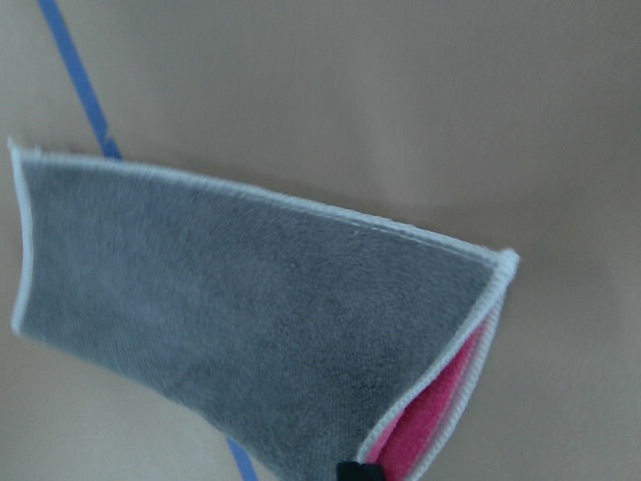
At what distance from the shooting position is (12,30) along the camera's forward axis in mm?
233

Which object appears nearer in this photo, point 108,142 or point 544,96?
point 544,96

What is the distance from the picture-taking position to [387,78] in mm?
186

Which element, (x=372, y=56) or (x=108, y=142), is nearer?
(x=372, y=56)

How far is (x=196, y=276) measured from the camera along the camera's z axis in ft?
0.737

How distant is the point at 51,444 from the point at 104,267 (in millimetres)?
159

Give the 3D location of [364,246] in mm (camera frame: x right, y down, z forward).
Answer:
(19, 3, 198)

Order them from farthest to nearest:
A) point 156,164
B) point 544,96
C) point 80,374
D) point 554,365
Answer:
point 80,374 → point 156,164 → point 554,365 → point 544,96

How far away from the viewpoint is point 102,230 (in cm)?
23.7

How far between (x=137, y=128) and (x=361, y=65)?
0.114m

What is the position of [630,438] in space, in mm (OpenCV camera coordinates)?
(132, 85, 196)

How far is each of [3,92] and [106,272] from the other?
0.111 meters

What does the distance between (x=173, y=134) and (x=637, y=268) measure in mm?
206

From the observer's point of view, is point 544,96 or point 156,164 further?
point 156,164

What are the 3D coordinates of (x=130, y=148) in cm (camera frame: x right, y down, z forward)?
(-9.5, -4.5, 23.0)

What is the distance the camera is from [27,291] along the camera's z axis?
0.893 feet

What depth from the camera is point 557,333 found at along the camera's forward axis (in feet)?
0.634

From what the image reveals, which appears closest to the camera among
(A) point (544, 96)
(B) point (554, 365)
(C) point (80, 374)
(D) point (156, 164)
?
(A) point (544, 96)

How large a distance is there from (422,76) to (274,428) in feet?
0.560

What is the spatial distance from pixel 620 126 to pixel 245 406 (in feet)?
0.655

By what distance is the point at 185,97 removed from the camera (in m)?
0.214

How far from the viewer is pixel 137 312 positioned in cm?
23.9

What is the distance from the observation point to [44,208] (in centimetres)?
25.0
